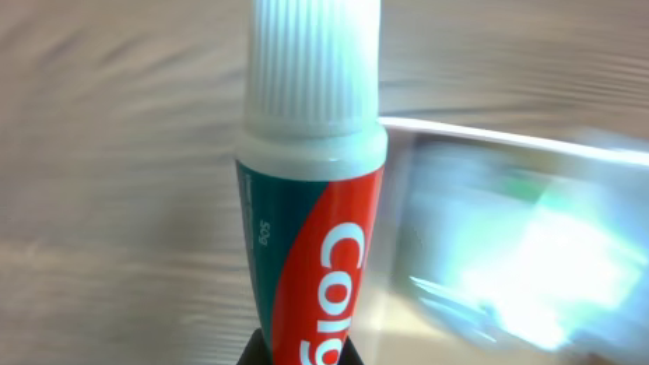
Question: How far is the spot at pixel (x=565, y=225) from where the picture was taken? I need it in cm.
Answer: Roughly 30.1 centimeters from the viewpoint.

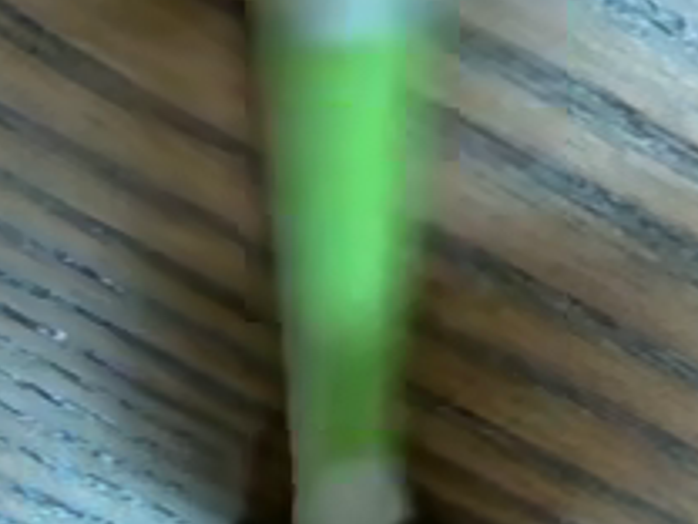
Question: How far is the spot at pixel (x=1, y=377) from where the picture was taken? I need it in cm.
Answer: Roughly 9.4 centimeters from the viewpoint.

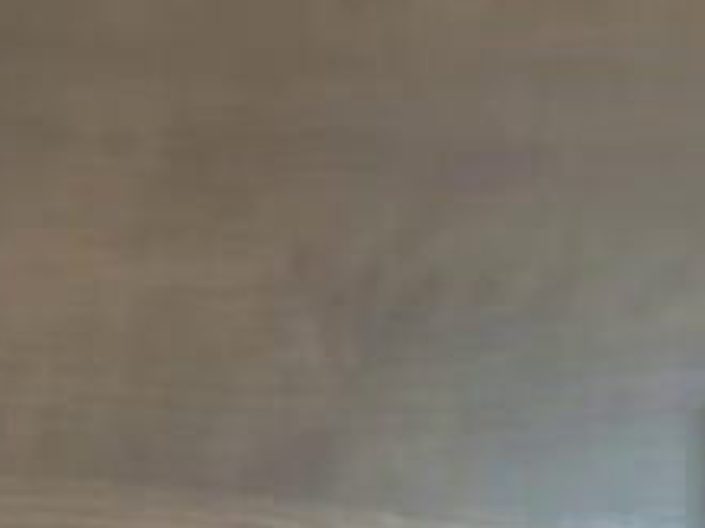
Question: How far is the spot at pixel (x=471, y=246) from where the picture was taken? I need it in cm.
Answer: Roughly 50.3 centimeters from the viewpoint.

